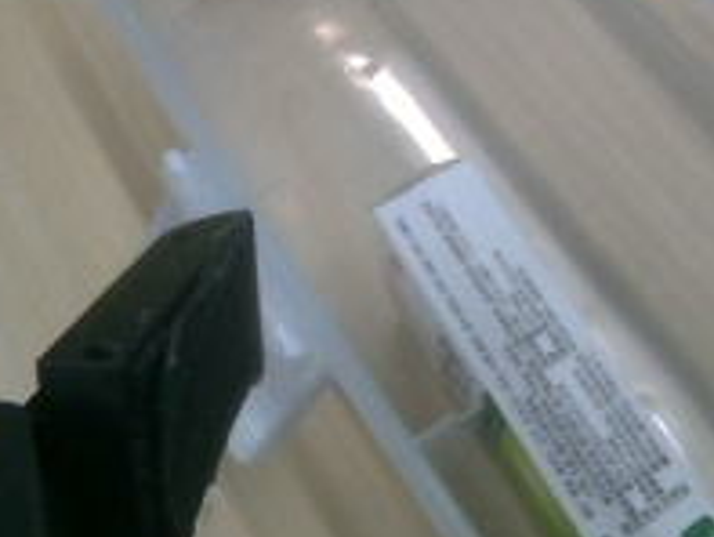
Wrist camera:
estimated depth of the point at (570, 473): 16 cm
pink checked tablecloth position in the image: no pink checked tablecloth visible
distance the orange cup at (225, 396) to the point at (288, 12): not in frame
white-and-green carton (x, y): (585, 426)
distance from the point at (393, 56) to the point at (382, 379): 13 cm
